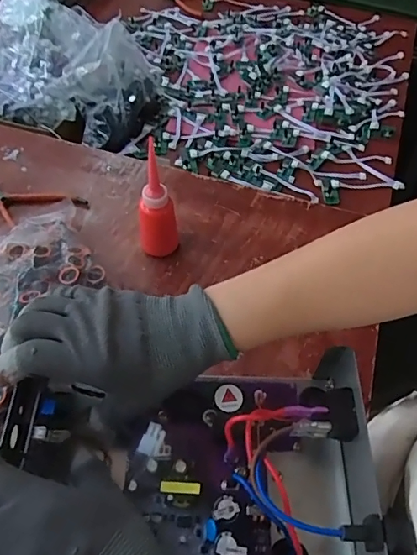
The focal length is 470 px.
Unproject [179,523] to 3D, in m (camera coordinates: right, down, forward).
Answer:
(-0.019, 0.163, 0.309)

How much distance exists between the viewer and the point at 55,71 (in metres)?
0.84

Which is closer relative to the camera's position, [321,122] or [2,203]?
[2,203]

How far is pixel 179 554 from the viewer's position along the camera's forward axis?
0.983 feet

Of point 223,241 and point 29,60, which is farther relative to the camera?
point 29,60

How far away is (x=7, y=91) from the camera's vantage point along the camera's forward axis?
0.82m

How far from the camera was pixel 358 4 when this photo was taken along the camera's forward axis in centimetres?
120.5

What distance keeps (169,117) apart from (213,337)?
693 millimetres

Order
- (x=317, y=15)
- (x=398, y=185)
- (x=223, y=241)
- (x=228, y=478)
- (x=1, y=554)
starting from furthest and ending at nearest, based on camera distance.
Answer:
1. (x=317, y=15)
2. (x=398, y=185)
3. (x=223, y=241)
4. (x=228, y=478)
5. (x=1, y=554)

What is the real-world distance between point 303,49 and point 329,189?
0.44 meters

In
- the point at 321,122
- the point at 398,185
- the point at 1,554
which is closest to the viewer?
the point at 1,554

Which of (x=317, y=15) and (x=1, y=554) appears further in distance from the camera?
(x=317, y=15)

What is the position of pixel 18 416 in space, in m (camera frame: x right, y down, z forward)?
(-0.126, 0.093, 0.315)

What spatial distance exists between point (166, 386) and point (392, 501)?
18.9 cm

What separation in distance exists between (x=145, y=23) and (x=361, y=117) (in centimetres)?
56.1

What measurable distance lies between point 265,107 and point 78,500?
2.683 feet

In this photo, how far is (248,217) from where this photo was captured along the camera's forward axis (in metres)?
0.65

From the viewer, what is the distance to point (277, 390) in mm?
374

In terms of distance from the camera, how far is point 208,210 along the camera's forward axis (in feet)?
2.17

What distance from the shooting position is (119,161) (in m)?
0.71

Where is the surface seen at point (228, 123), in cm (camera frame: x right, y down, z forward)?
(3.8, -29.3, 89.0)

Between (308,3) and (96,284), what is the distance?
103.6 centimetres

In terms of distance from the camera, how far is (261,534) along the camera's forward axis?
304mm
